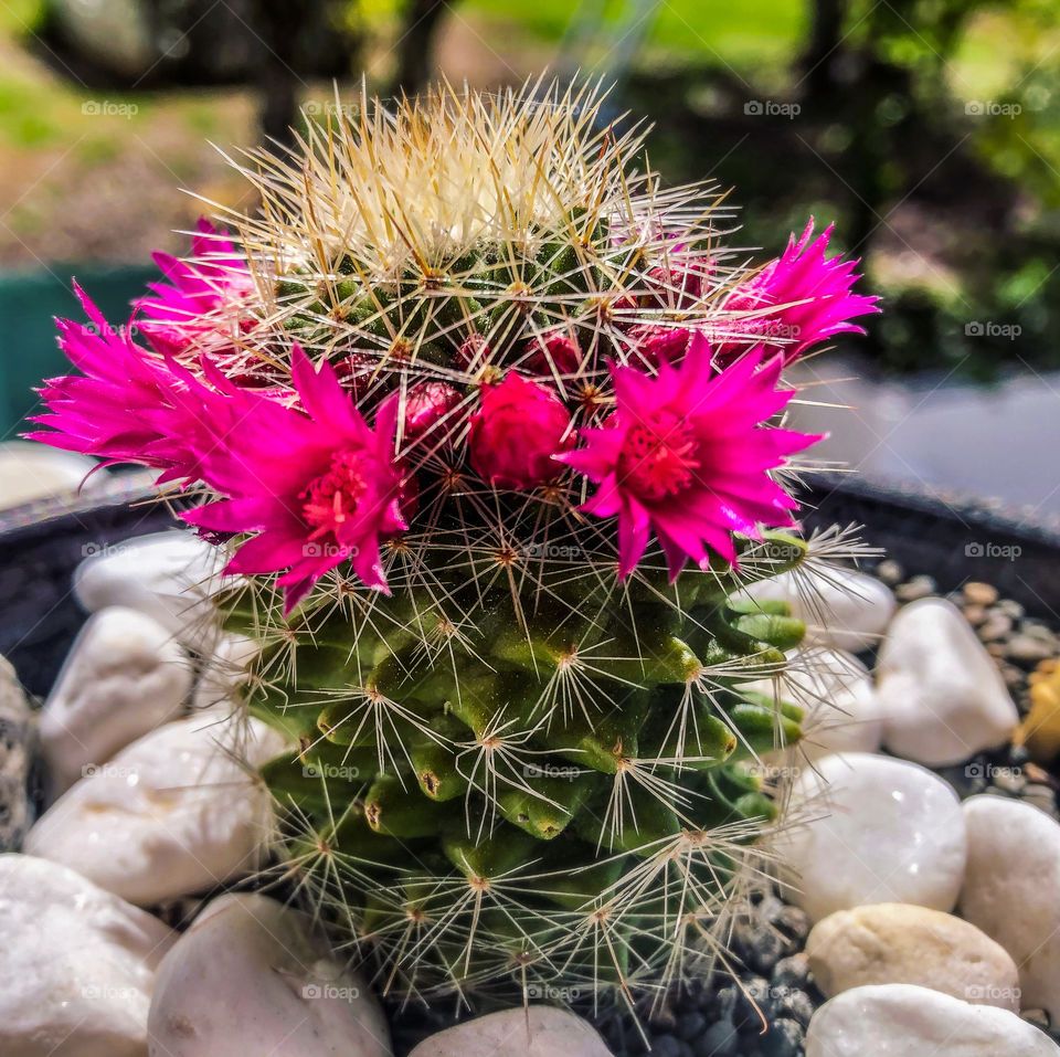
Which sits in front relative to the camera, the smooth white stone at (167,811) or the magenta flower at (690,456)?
the magenta flower

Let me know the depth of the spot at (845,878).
about 18.3 centimetres

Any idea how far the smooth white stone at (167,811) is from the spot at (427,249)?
about 7.9 centimetres

